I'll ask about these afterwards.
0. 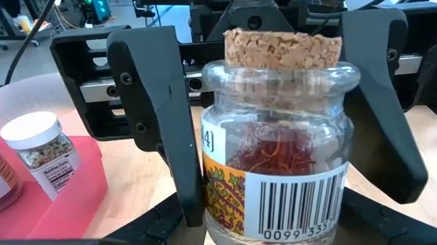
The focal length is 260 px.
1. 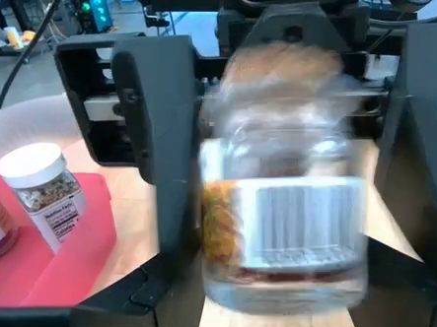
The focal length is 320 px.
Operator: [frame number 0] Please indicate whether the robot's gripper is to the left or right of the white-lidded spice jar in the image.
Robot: right
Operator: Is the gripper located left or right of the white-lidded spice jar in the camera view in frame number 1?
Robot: right
